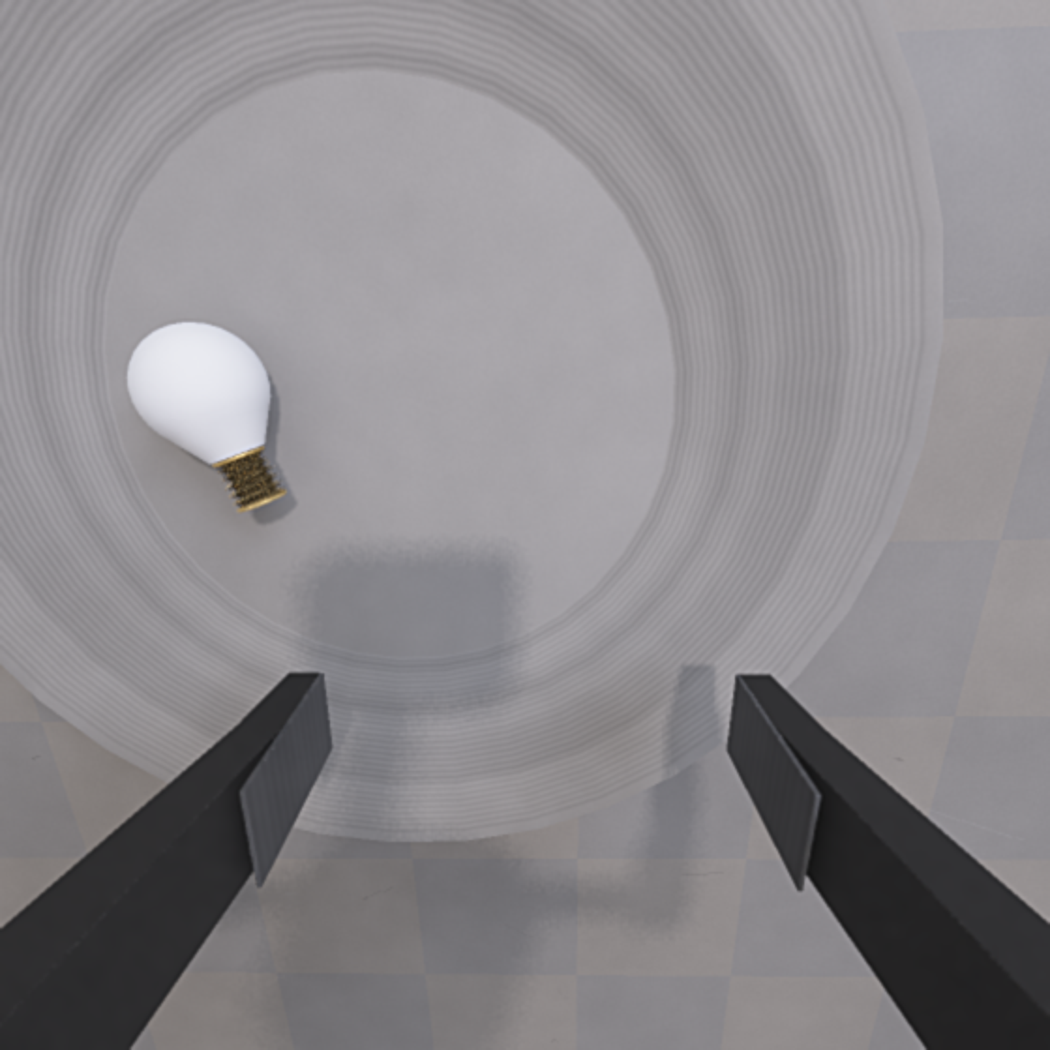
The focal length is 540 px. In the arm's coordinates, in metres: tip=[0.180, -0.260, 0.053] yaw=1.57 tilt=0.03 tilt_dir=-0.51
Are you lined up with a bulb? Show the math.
Bulb: at (209, 404)
Spot straight below the gripper: (530, 628)
Gap right in the picture: about -0.064 m
Gap up in the picture: about 0.063 m
Picture right, in the arm's axes = (cos(yaw), sin(yaw)) = (cos(1.57), sin(1.57)) = (0.001, 1.000)
Picture up, in the arm's axes = (-sin(yaw), cos(yaw)) = (-1.000, 0.001)
Move = gap right * picture right + gap up * picture up = -0.064 * (0.001, 1.000) + 0.063 * (-1.000, 0.001) = (-0.063, -0.064) m
Target = tip + move = (0.180, -0.260) + (-0.063, -0.064) = (0.117, -0.324) m
Length of the move = sqrt((-0.063)^2 + (-0.064)^2) = 0.090 m
Lined up (within 0.02 m)? 0.090 >= 0.02, so no
